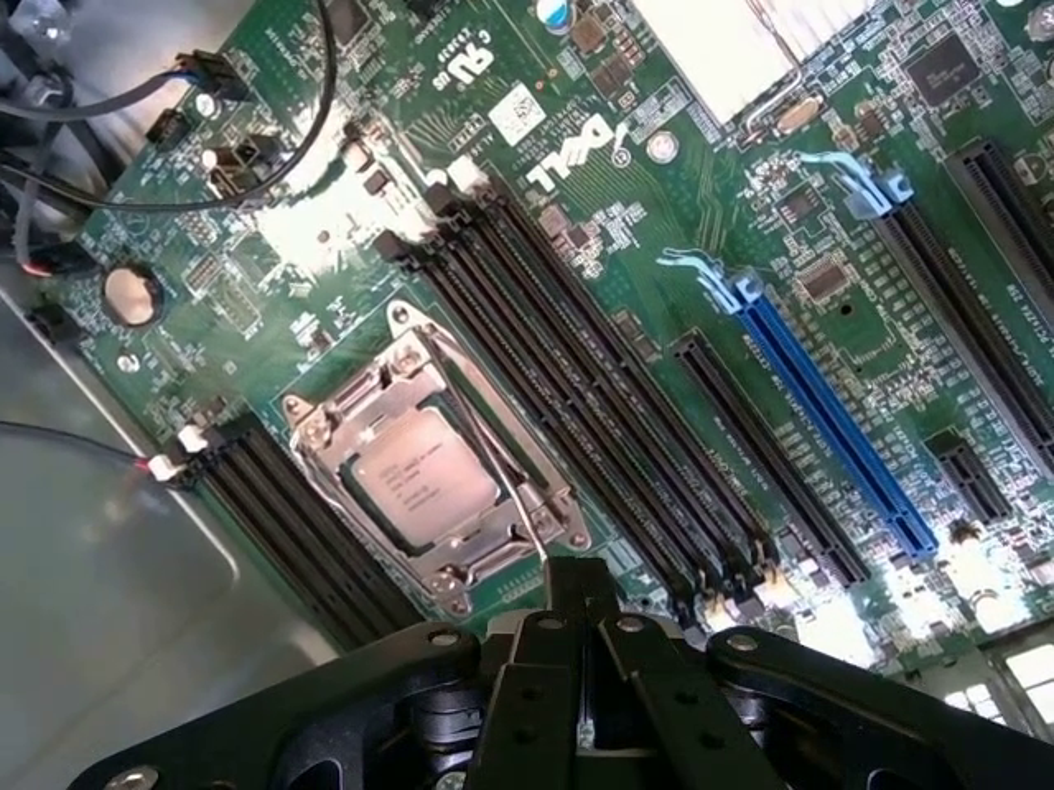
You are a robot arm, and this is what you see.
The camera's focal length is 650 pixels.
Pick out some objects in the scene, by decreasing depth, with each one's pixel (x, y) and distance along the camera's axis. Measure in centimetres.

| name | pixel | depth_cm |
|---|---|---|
| black RAM slot | [265, 494] | 24.6 |
| black cable | [94, 446] | 23.7 |
| black cable | [28, 199] | 20.2 |
| black PCIe slot | [489, 318] | 20.2 |
| black PCIe slot | [636, 382] | 19.6 |
| black PCIe slot | [488, 242] | 19.3 |
| black PCIe slot | [816, 524] | 19.2 |
| green motherboard | [834, 302] | 17.9 |
| black RAM slot | [959, 461] | 17.5 |
| blue PCIe slot | [745, 298] | 17.0 |
| black PCIe slot | [979, 341] | 16.5 |
| silver heatsink | [730, 51] | 16.0 |
| black RAM slot | [1013, 219] | 15.9 |
| black square chip | [939, 73] | 15.7 |

